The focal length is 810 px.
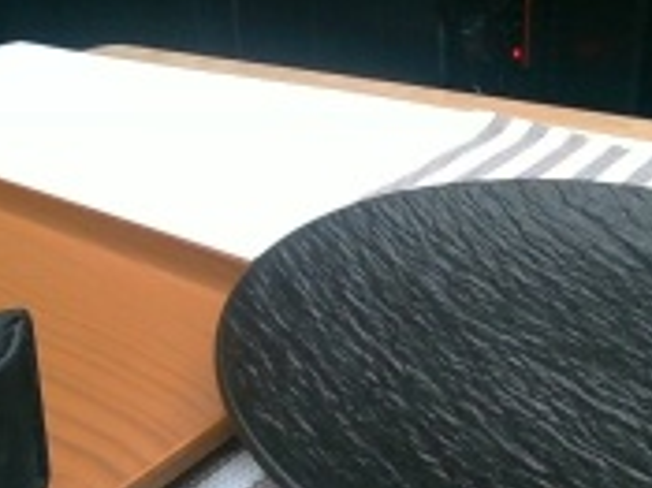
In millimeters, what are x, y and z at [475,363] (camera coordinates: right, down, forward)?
(42, 34, 229)

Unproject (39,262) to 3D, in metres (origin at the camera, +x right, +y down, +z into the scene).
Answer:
(-0.117, 0.008, 0.330)

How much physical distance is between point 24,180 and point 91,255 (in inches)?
4.70

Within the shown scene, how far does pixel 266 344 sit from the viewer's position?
8.60 inches

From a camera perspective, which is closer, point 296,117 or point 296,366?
point 296,366

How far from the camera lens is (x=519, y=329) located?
245mm

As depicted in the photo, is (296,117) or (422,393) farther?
(296,117)

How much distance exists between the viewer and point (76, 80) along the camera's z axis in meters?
0.62

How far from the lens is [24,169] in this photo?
0.44 meters

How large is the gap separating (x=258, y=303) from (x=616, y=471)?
0.11 metres

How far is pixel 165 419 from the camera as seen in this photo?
231 mm

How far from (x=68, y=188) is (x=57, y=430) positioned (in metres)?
0.21

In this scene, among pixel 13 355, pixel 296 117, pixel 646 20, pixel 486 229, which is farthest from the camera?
pixel 646 20

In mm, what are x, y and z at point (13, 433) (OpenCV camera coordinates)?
(-32, 20, 82)

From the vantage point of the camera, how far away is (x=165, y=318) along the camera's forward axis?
284mm

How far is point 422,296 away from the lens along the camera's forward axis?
258mm

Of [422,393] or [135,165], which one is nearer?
[422,393]

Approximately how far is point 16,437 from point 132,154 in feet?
1.27

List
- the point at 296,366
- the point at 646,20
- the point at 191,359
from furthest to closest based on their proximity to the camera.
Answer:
the point at 646,20
the point at 191,359
the point at 296,366

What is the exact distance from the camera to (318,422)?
0.19 meters

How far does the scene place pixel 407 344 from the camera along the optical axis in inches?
9.24

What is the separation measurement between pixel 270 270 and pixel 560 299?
9.4 cm

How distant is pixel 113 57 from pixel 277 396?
596mm
